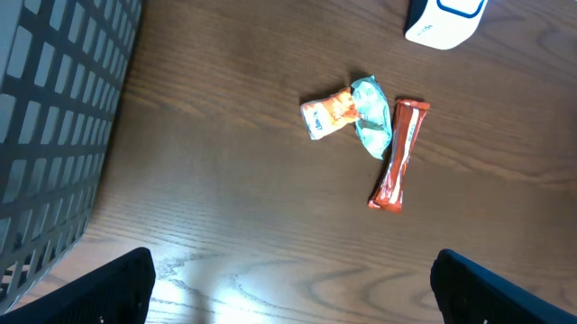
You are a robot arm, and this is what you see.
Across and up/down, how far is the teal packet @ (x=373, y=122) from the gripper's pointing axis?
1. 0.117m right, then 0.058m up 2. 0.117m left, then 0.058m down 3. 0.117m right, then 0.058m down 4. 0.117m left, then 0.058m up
3

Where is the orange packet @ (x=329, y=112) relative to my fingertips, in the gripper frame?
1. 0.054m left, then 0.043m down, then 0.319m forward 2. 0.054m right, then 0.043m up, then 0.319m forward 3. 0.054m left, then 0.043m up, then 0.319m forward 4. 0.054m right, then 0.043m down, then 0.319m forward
4

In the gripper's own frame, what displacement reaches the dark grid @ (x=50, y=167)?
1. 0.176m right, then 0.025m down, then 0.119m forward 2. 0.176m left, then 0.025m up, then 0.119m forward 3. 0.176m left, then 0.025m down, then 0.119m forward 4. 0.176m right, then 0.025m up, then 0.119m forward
3

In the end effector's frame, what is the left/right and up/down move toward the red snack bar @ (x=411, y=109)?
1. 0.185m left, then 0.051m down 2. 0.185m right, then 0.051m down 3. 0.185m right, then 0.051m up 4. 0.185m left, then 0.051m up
2

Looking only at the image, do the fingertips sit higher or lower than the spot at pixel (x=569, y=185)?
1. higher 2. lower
2

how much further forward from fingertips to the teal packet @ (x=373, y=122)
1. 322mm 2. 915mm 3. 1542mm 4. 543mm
1

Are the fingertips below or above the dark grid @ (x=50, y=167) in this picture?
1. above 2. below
2

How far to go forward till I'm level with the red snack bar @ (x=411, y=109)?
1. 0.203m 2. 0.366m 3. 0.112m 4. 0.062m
2

